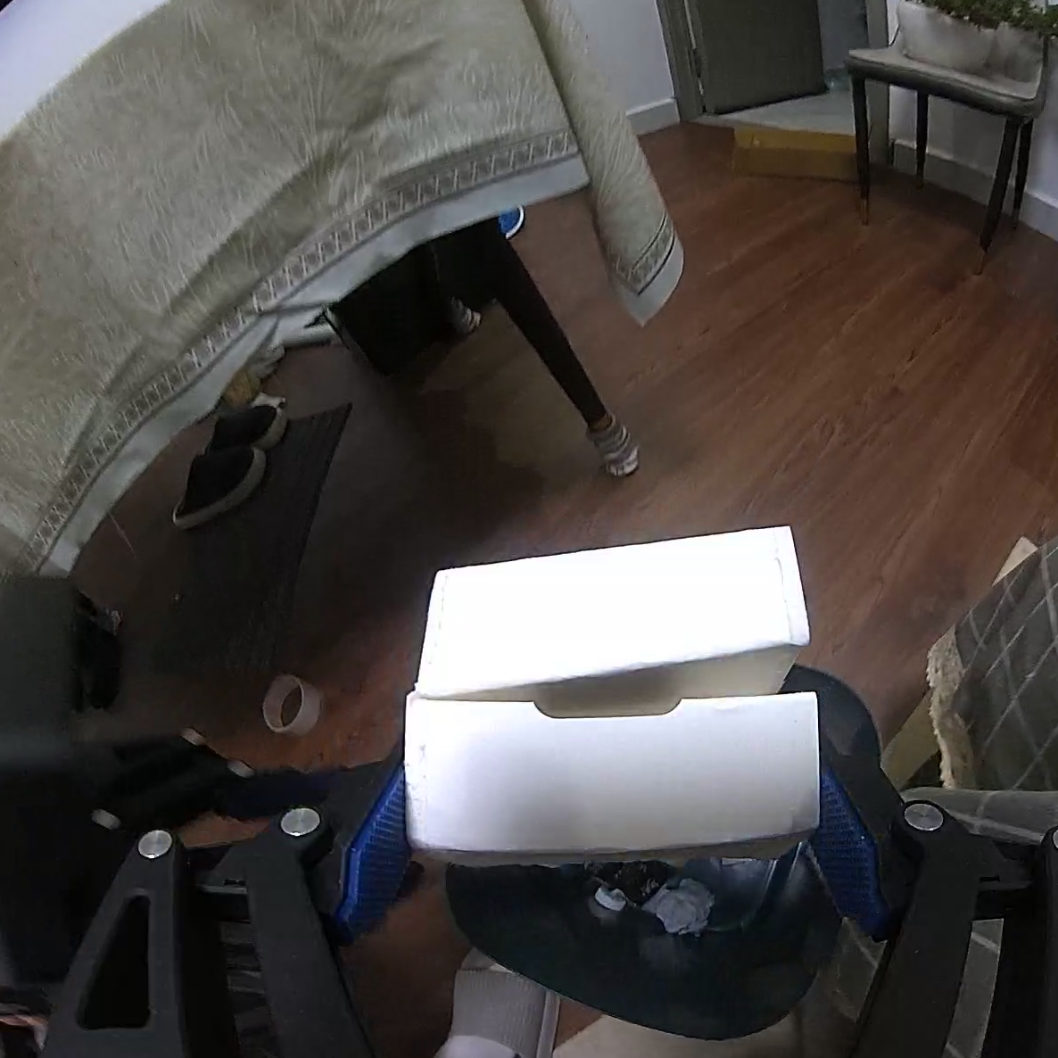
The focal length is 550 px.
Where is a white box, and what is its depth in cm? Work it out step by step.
Pixel: (634, 628)
Edges: (422, 657), (804, 609)
Span in the image = sqrt((804 - 422)**2 + (657 - 609)**2) = 385 px
True span ~ 7.2 cm
Distance = focal length * true span / span in the image = 550 * 7.2 / 385 = 10.3 cm
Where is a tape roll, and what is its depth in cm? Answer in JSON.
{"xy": [287, 688], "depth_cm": 66.9}
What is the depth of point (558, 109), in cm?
28.5
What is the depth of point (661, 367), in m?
0.851
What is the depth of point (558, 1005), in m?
0.430
